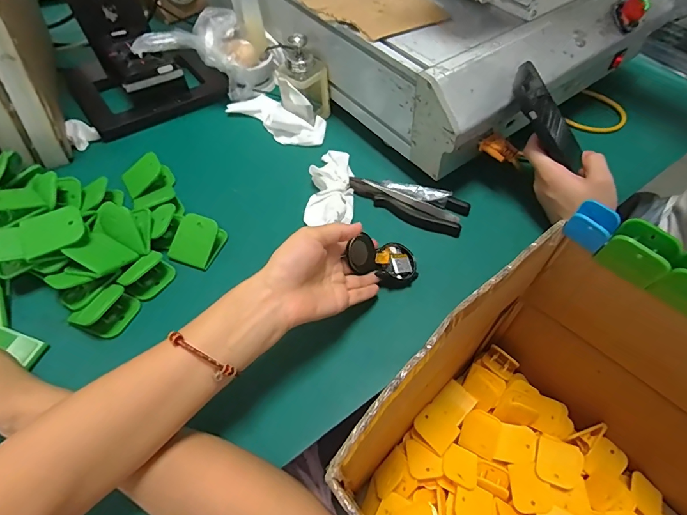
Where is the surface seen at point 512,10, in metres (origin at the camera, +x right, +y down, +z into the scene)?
(0.208, -0.303, 0.467)

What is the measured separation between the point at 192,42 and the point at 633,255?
577 mm

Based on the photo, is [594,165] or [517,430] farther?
[517,430]

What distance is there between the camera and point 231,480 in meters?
0.283

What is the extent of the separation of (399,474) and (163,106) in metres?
0.610

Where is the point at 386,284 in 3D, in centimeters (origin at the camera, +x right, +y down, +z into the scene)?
(4.8, 2.9, 42.9)

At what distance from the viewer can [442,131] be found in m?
0.420

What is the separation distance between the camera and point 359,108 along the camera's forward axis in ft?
1.941

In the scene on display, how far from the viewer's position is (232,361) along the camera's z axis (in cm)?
29.3

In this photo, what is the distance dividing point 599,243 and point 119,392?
38.3 centimetres

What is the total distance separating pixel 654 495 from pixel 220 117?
802 mm

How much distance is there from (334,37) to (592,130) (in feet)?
1.290

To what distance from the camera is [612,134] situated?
0.537 meters

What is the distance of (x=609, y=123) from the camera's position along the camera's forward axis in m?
0.554

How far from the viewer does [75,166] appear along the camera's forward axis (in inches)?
22.05

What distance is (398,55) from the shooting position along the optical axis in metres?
0.428

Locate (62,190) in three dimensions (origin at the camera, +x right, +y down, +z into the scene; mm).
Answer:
(-322, -78, 487)

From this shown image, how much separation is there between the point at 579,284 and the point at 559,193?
3.95 inches

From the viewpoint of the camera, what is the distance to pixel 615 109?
57.0cm

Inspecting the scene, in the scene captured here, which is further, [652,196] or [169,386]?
[652,196]

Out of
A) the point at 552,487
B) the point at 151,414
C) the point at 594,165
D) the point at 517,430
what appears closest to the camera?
the point at 151,414

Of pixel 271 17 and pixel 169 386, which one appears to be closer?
pixel 169 386

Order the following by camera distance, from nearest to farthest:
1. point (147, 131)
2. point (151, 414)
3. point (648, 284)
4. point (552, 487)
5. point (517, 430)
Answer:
point (151, 414), point (648, 284), point (552, 487), point (517, 430), point (147, 131)
